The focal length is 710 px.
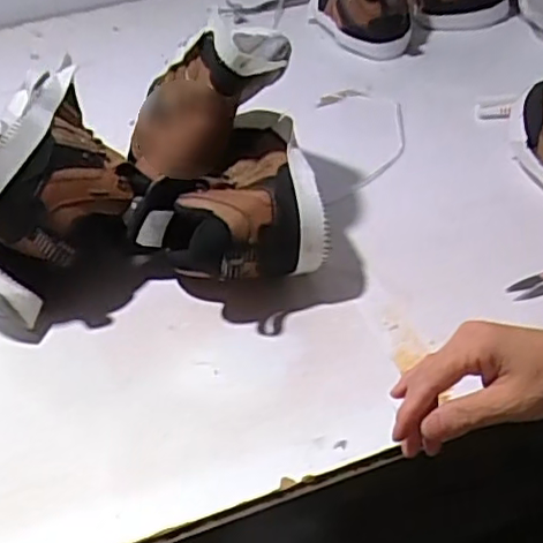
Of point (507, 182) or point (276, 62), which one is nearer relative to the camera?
point (276, 62)

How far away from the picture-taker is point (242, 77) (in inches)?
24.94

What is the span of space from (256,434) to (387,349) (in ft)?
0.439

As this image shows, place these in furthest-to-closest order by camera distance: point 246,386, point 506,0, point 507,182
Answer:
1. point 506,0
2. point 507,182
3. point 246,386

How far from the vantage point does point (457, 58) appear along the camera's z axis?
107.3cm

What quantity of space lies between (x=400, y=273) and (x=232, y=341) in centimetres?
17.0

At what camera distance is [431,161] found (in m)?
0.819

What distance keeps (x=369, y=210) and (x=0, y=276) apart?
36.7 cm

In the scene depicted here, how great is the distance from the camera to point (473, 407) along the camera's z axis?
1.362ft

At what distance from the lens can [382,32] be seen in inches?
39.81

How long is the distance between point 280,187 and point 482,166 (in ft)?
0.959

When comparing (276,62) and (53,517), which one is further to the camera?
(276,62)

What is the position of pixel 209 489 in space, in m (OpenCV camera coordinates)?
(-0.042, 0.149, 0.493)

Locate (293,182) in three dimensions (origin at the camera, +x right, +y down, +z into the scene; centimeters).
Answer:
(1.9, -7.8, 62.2)

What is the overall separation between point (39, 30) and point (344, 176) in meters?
0.798

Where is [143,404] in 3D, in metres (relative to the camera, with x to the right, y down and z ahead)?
(-0.101, 0.105, 0.569)

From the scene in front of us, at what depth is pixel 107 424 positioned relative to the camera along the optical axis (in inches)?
21.92

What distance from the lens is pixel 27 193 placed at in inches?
23.34

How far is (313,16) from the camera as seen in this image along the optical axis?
121.4cm

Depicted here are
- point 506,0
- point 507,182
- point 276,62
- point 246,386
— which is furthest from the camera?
point 506,0

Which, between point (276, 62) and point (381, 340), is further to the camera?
point (276, 62)

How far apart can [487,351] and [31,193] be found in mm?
386

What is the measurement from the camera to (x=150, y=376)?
59.1 centimetres
